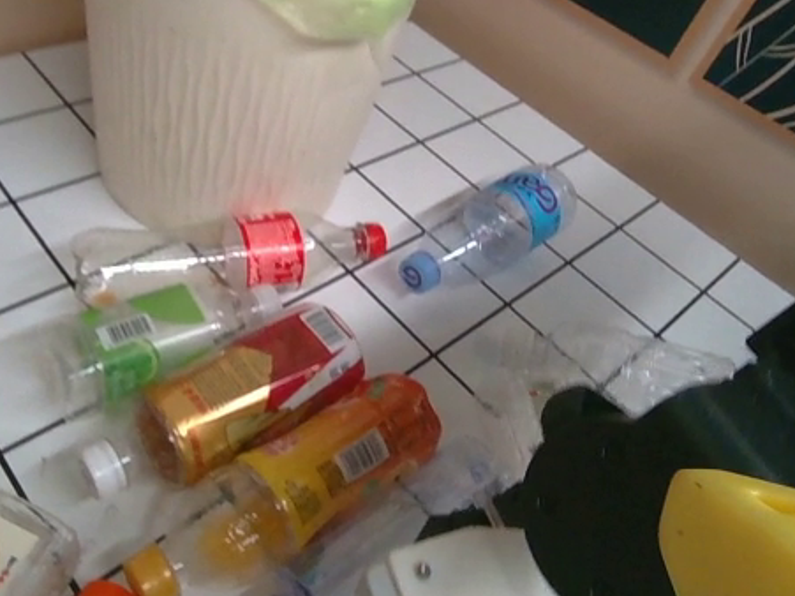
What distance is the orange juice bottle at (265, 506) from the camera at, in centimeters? 37.9 centimeters
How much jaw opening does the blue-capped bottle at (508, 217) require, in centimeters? 6.8 centimeters
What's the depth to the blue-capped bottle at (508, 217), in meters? 0.587 meters
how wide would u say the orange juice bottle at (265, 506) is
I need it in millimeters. 59 millimeters
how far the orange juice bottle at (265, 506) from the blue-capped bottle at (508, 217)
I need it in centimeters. 32.8 centimeters
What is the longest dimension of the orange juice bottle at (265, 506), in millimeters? 198 millimeters
